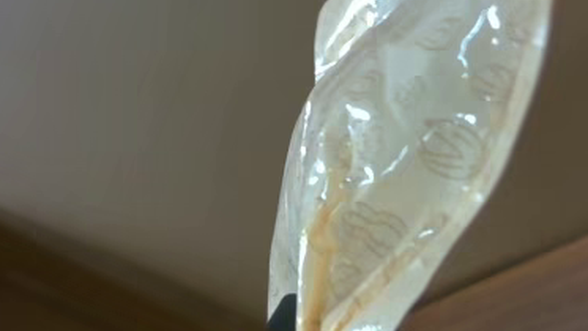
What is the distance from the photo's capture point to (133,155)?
599 millimetres

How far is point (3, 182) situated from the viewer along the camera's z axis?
2.637ft

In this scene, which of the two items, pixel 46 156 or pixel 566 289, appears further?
pixel 46 156

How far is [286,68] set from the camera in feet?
1.34

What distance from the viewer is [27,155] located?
69.8 cm

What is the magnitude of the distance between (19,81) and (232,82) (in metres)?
0.26

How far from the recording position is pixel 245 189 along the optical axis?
1.877 feet

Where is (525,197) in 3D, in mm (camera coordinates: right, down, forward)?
(204, 28, 436)

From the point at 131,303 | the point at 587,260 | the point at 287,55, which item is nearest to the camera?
the point at 287,55

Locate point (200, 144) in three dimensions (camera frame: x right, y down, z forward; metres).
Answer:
(-0.094, -0.023, 0.532)

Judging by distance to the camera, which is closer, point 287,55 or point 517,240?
point 287,55

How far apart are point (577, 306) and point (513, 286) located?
95mm

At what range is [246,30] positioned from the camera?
388 millimetres

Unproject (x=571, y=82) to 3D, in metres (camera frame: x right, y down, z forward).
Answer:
(0.187, -0.055, 0.326)

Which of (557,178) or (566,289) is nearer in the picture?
(557,178)

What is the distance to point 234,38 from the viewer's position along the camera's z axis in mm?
398

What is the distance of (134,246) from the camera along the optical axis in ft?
2.70

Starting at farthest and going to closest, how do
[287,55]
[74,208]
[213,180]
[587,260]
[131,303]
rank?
[131,303], [74,208], [213,180], [587,260], [287,55]

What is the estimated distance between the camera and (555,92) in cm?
33.7

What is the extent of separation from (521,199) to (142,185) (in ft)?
1.43

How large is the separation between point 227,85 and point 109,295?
23.42 inches

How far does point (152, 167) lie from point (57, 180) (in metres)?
0.21

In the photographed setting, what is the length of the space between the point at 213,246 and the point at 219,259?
3.6 cm
